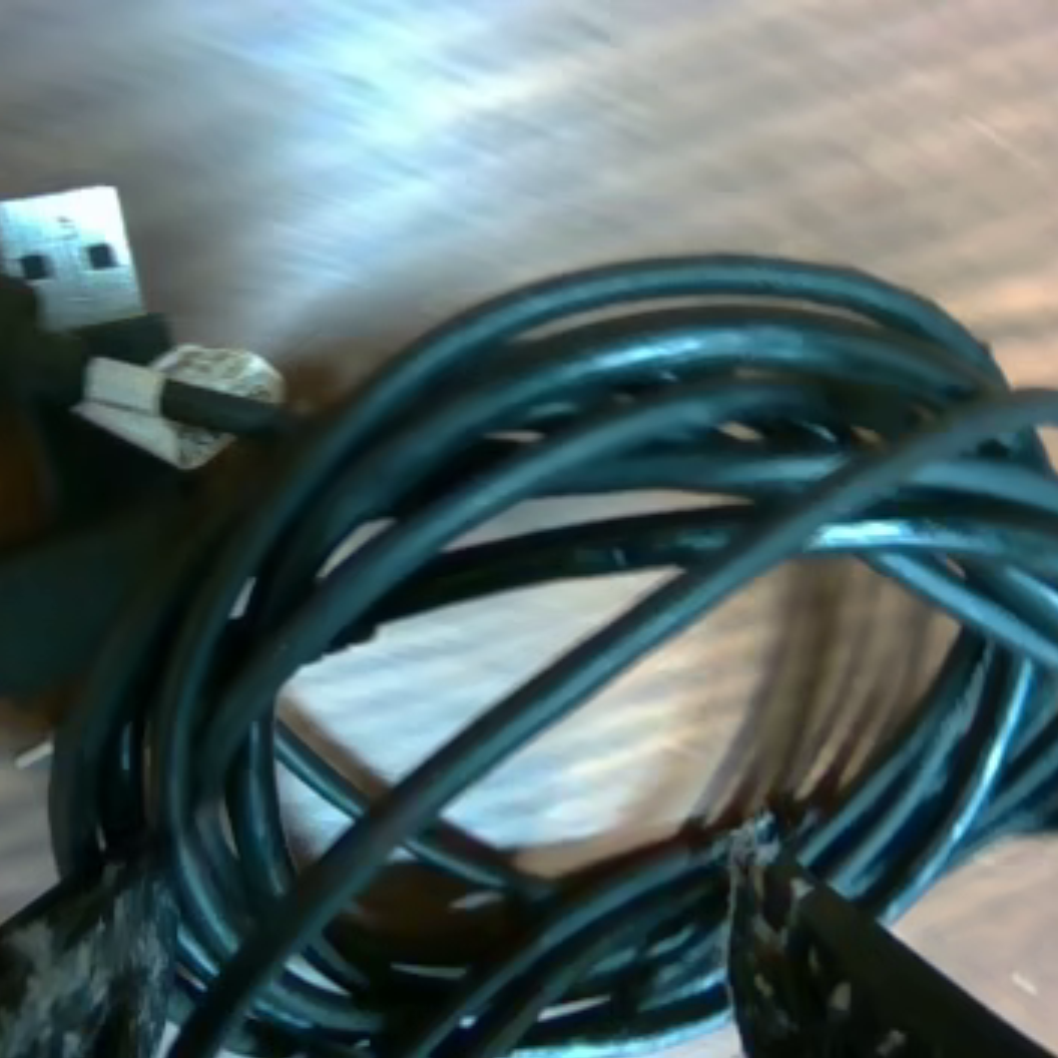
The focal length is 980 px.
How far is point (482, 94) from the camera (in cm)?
10.5
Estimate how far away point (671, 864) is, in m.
0.14
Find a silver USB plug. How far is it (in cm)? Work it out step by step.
Position in the image: (55, 235)
Edge pixels: (48, 196), (77, 328)
Size in the image = sqrt((77 - 48)**2 + (328 - 196)**2) = 135 px
True size ~ 1.3 cm
Depth = focal length * true size / size in the image = 980 * 1.3 / 135 = 9.4 cm
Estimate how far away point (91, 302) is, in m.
0.10
